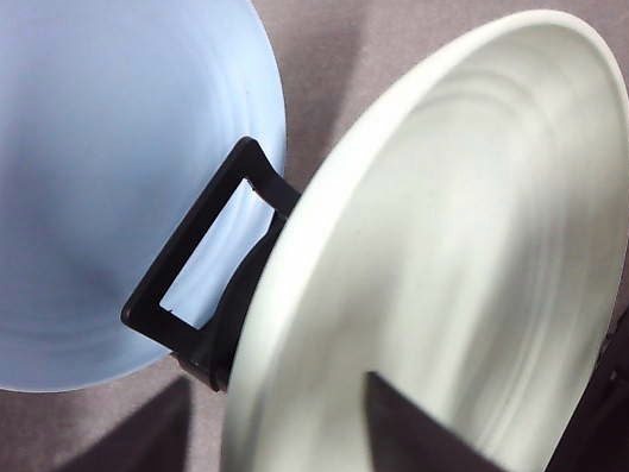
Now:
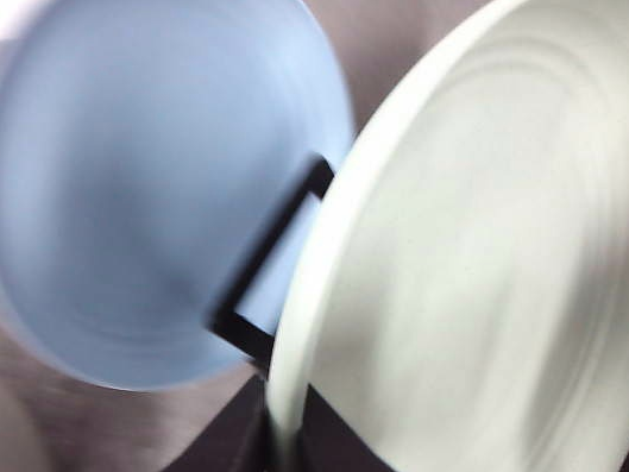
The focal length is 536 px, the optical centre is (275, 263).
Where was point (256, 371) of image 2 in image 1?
[182, 369]
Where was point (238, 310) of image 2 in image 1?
[163, 304]
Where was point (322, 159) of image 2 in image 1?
[256, 145]
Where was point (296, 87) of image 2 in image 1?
[228, 65]
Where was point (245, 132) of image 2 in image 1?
[172, 111]
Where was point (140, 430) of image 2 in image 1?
[55, 433]
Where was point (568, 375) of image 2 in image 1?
[499, 372]
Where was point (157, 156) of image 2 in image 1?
[70, 132]
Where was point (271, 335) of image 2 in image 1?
[199, 331]
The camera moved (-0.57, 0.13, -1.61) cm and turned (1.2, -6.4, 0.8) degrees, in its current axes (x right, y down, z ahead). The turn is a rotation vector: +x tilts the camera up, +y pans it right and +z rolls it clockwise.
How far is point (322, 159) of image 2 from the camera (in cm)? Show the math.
In image 1: (256, 145)
Lens distortion: small
With the camera's turn undone = (256, 145) rotated by (-1.2, 6.4, -0.8) degrees = (314, 156)
Parallax in x = 314 − 322 = -8 px, too small to triangulate
Estimated depth ≈ 27.6 cm
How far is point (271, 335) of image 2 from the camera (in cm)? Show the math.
In image 1: (199, 331)
Lens distortion: small
With the camera's turn undone = (199, 331) rotated by (-1.2, 6.4, -0.8) degrees = (260, 342)
Parallax in x = 260 − 271 = -11 px
Pixels from centre = 260 − 275 = -15 px
Depth = (focal length × move right − pixels from centre × move ahead) / parallax = (536 × (-0.57) − (-15) × (-1.61)) / (-11) = (-305.52 − 24.15) / (-11) = -329.67 / (-11) = 30.0 cm
